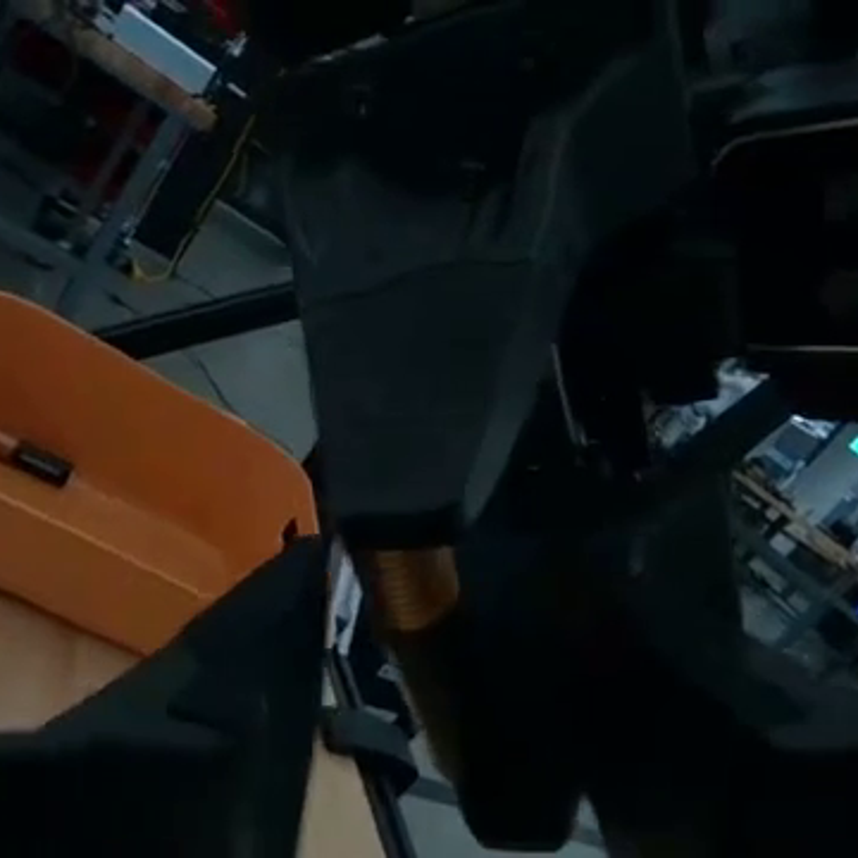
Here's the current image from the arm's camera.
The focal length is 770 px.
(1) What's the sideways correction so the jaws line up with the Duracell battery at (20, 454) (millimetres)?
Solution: Left by 194 mm
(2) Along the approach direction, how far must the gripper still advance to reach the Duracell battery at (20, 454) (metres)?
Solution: About 0.293 m
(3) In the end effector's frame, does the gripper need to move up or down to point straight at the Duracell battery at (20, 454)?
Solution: Down
